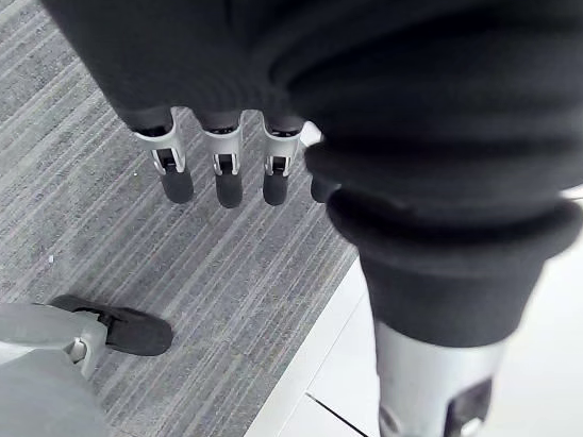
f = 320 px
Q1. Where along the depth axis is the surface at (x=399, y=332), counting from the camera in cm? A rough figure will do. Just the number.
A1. 7

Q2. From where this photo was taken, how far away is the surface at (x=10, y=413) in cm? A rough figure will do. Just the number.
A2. 15

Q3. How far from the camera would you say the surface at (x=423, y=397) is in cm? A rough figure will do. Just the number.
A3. 7

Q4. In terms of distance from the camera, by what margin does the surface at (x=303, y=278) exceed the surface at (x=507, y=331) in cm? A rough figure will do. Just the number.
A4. 49

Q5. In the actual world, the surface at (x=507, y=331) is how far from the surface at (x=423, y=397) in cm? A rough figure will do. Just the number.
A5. 2

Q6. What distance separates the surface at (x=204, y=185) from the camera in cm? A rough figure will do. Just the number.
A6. 51

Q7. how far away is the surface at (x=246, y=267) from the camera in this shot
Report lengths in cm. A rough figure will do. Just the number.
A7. 53

